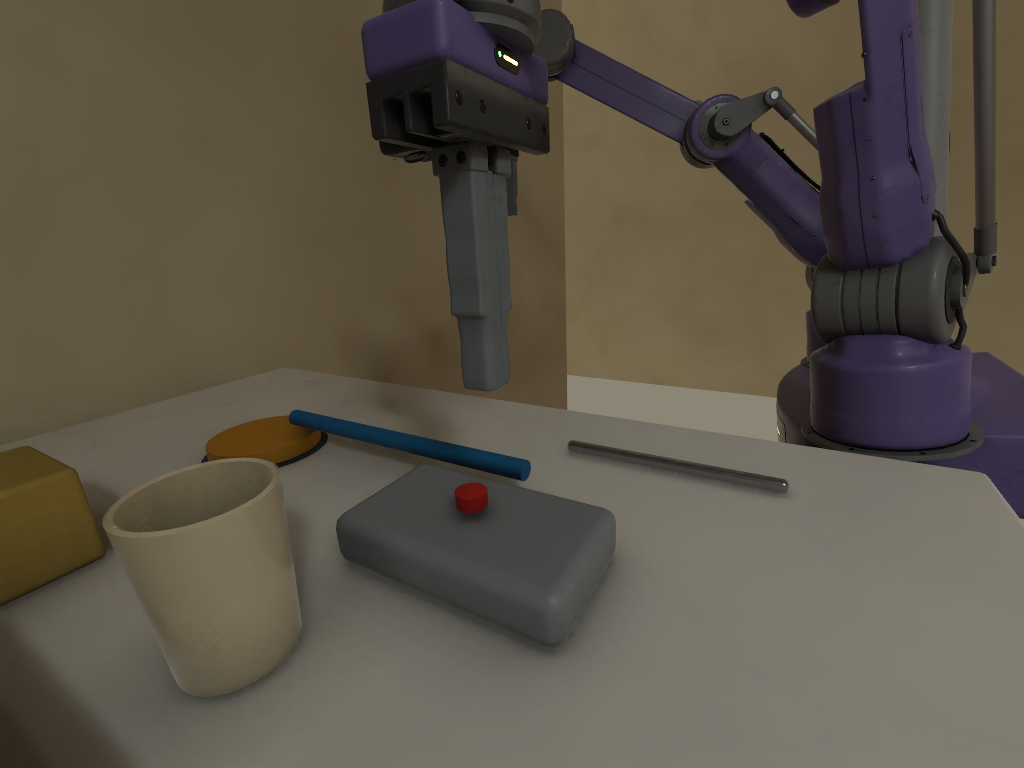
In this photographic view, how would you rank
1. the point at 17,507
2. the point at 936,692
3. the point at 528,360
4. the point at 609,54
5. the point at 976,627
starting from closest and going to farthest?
the point at 936,692 → the point at 976,627 → the point at 17,507 → the point at 528,360 → the point at 609,54

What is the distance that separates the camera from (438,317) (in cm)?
110.4

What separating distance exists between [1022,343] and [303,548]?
3.442m

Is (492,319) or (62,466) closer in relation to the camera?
(492,319)

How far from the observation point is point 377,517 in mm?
252

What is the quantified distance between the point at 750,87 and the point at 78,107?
3.113m

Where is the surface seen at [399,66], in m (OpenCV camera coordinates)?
(-0.040, -0.113, 0.165)

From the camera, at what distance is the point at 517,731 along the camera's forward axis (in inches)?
6.62

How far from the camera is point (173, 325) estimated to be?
2.060ft

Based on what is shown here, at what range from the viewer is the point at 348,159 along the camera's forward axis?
838mm

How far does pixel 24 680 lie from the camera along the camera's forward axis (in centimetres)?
19.9

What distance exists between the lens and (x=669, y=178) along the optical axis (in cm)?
296.2

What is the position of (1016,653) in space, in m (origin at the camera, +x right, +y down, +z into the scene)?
(0.206, 0.110, 0.188)

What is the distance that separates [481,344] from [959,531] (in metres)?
0.292

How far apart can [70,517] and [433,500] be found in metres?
0.205

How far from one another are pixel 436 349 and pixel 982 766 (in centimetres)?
103.8

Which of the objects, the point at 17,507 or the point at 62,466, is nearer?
the point at 17,507

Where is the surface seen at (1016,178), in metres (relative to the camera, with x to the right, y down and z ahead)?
(2.411, -0.982, 2.209)

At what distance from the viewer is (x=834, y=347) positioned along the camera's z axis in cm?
53.9

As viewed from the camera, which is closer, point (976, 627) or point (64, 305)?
point (976, 627)

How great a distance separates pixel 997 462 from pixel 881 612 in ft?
1.528

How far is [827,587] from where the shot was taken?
22.8 centimetres

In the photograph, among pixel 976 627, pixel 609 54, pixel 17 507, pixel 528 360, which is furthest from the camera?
pixel 609 54
